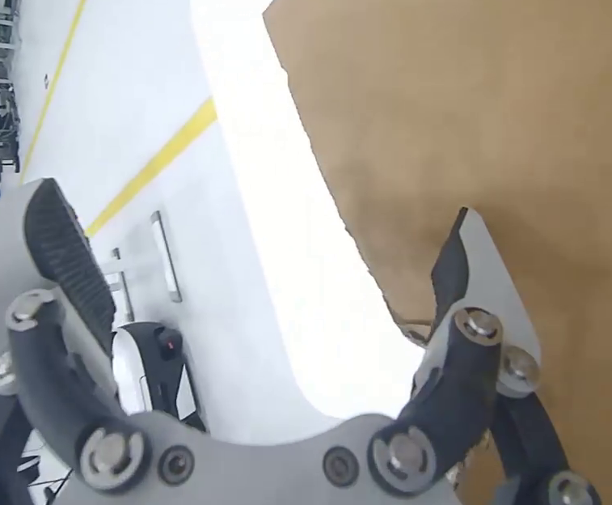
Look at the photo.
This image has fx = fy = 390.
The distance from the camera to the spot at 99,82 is 222 cm.
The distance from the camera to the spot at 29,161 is 383 cm.
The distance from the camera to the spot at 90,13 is 216 cm.
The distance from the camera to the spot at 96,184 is 250 cm.
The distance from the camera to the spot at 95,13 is 211 cm.
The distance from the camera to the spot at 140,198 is 207 cm.
